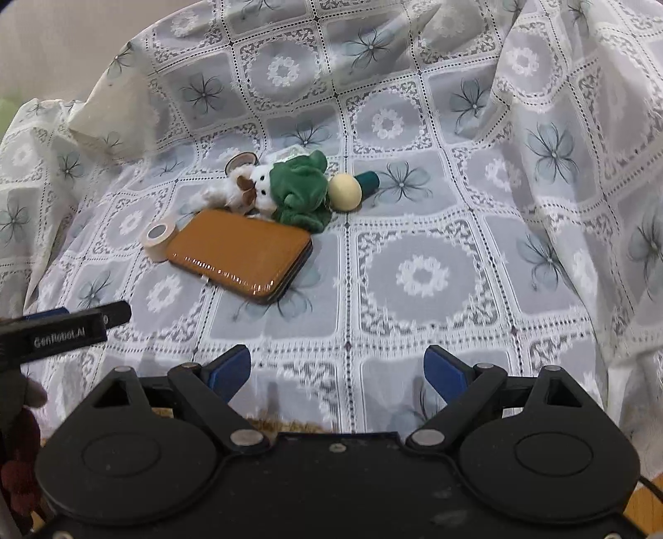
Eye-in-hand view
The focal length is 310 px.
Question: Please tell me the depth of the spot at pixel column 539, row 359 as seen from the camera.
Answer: 18 centimetres or so.

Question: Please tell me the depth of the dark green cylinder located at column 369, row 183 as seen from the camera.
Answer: 31 centimetres or so.

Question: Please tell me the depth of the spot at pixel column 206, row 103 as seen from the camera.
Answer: 37 centimetres or so.

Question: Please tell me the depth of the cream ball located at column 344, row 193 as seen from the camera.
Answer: 29 centimetres or so.

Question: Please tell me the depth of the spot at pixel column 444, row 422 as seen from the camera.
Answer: 6 centimetres or so.

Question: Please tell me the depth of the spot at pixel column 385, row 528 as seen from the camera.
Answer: 3 centimetres or so.

